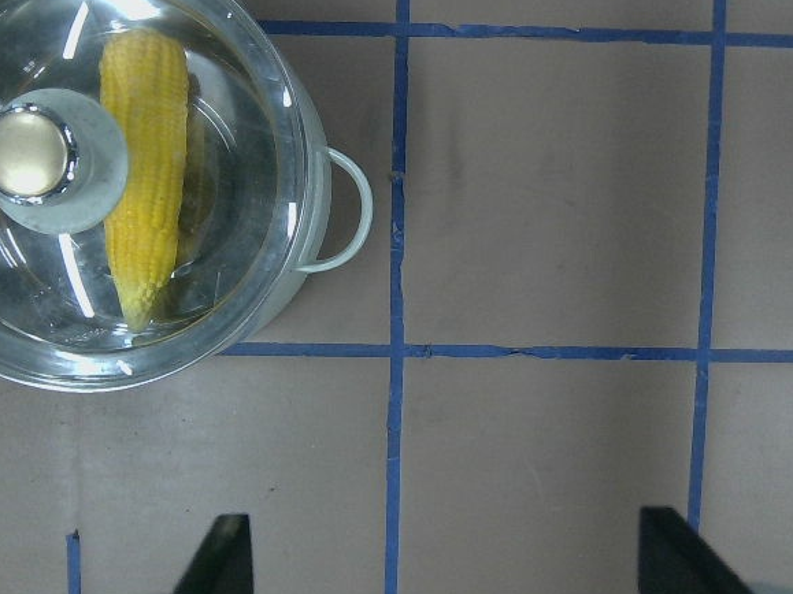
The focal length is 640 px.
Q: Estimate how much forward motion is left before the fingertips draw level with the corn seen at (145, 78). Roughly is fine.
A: 0.23 m
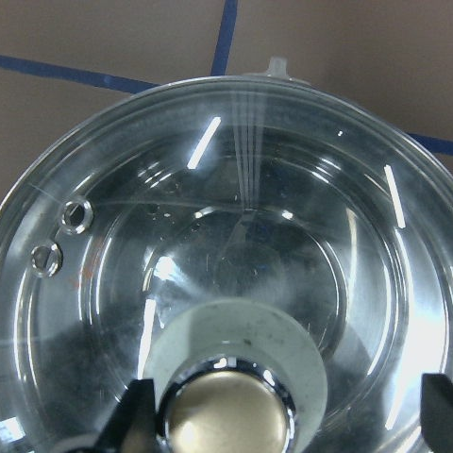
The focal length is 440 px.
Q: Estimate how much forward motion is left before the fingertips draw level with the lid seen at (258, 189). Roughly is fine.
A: 0.08 m
